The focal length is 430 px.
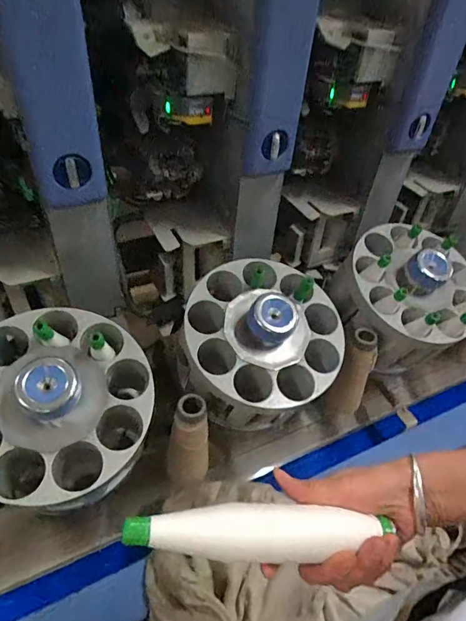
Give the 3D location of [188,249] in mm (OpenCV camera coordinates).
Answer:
(-83, -115, 818)

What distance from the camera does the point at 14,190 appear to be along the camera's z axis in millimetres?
614

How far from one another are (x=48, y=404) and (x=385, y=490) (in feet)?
1.204

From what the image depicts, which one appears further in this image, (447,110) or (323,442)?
(323,442)

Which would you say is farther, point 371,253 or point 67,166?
point 371,253

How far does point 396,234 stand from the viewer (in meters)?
0.815

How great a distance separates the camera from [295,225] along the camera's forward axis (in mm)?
983

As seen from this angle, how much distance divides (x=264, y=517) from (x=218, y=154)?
0.579m

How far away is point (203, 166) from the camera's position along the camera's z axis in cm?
73.6

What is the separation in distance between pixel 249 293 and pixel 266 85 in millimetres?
299

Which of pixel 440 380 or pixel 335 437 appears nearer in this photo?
pixel 335 437

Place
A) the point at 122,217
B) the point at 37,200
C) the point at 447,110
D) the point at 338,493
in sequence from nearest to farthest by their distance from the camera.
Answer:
the point at 338,493, the point at 37,200, the point at 122,217, the point at 447,110

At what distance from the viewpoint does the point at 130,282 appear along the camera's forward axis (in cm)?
84.8

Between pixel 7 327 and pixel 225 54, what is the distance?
0.465 m

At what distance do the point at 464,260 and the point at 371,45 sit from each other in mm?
435

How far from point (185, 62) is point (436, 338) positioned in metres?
0.579

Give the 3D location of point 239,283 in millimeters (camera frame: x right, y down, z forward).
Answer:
(10, -43, 682)

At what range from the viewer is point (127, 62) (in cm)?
59.9

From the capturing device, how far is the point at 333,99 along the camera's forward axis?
83.3cm

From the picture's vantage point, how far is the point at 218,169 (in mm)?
741

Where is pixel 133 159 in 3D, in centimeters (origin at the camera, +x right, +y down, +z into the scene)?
(-16.6, -25.3, 72.5)

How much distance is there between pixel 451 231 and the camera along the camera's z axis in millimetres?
1212

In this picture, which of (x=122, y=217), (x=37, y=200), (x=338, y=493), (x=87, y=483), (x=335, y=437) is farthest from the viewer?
(x=335, y=437)
